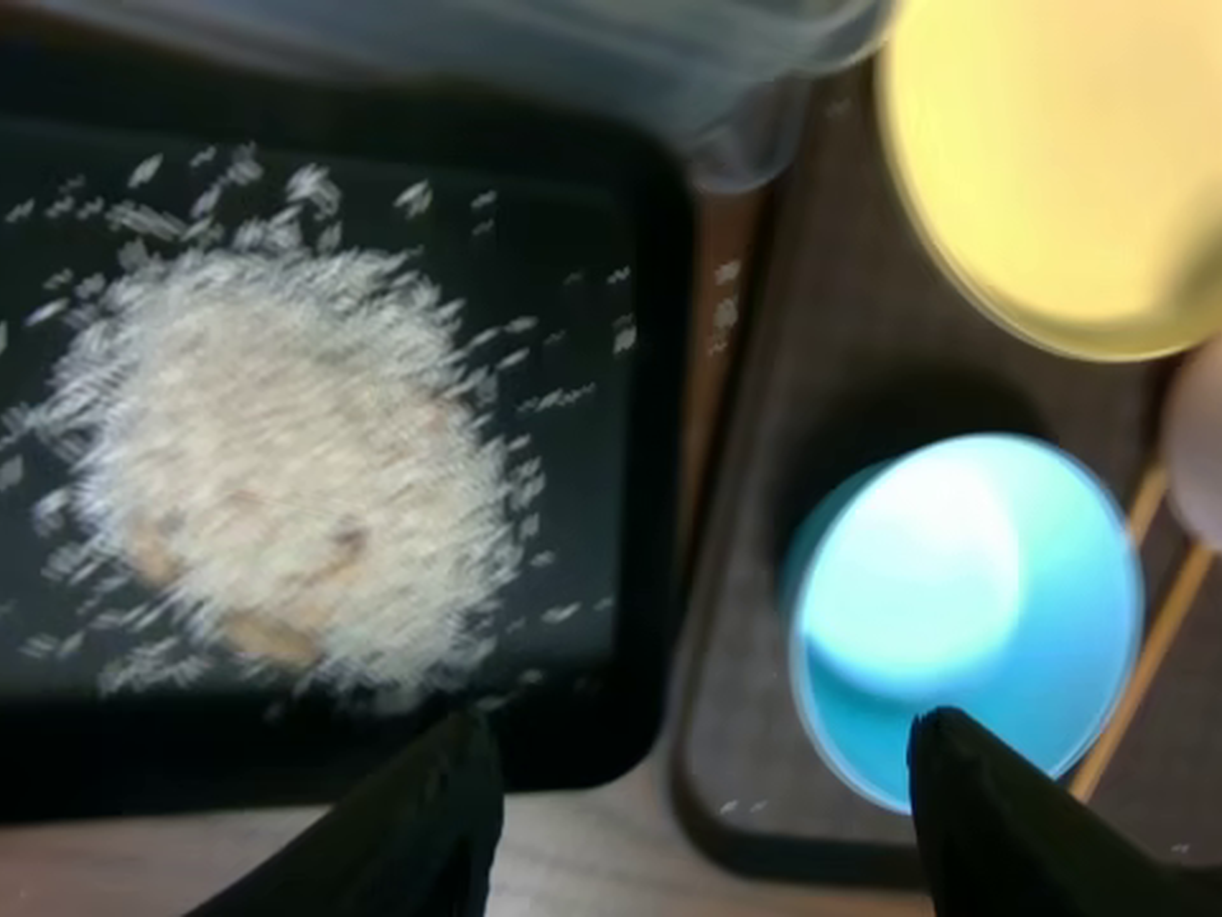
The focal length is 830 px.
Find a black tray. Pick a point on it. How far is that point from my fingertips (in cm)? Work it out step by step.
Where the fingertips would meet: at (690, 753), depth ≈ 9.5 cm
Black tray: at (16, 113), depth ≈ 21.4 cm
Ahead = object depth - fingertip depth = 21.4 - 9.5 = 11.9 cm
Right of the fingertips ≈ -17.7 cm
Down from the fingertips ≈ -12.4 cm
Straight-line distance = sqrt(ahead^2 + right^2 + down^2) = sqrt(11.9^2 + (-17.7)^2 + (-12.4)^2) = 24.7 cm
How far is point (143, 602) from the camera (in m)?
0.234
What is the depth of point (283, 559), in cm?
24.1
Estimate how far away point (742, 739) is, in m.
0.288
